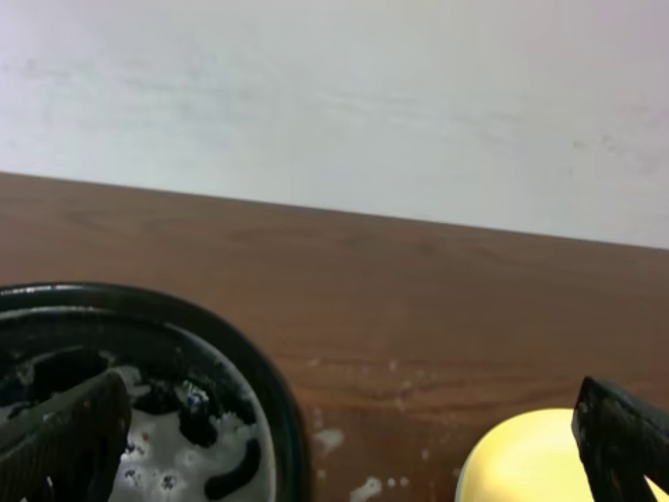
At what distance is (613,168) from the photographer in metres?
0.585

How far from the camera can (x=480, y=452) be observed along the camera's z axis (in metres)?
0.279

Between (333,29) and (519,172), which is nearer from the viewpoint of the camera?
(333,29)

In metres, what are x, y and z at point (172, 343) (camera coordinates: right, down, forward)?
(-0.127, 0.073, 0.357)

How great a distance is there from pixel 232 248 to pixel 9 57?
0.372m

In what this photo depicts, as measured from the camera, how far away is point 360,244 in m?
0.551

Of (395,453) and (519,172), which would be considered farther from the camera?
(519,172)

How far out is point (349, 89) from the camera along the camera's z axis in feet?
1.835

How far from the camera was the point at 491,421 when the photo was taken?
1.074 ft

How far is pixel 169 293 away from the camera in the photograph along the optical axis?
1.393 ft

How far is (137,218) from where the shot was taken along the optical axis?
55.3 cm

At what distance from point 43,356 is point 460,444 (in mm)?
304

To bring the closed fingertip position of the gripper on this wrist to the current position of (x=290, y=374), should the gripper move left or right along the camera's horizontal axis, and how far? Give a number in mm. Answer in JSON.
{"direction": "left", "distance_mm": 36}

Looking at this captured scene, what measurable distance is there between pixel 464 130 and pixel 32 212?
53.4cm

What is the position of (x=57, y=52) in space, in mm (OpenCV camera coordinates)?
(-337, -242, 553)

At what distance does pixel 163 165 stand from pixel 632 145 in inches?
24.28

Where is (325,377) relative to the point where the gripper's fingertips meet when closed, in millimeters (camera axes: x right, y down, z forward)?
(-9, 63, 256)

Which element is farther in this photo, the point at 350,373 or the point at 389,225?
the point at 389,225

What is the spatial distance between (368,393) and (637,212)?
19.86 inches

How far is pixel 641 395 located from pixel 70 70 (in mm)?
703

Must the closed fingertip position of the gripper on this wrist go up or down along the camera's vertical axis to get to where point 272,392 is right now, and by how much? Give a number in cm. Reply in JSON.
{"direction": "down", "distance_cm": 6.4}

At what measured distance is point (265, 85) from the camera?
0.561m

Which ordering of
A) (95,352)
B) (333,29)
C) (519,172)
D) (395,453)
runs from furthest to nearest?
(519,172)
(333,29)
(95,352)
(395,453)

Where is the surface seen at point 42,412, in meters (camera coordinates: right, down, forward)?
(-0.048, 0.027, 0.075)

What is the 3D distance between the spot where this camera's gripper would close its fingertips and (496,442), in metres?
0.236

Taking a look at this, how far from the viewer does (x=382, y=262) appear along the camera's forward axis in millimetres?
519

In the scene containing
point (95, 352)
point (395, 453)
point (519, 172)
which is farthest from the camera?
point (519, 172)
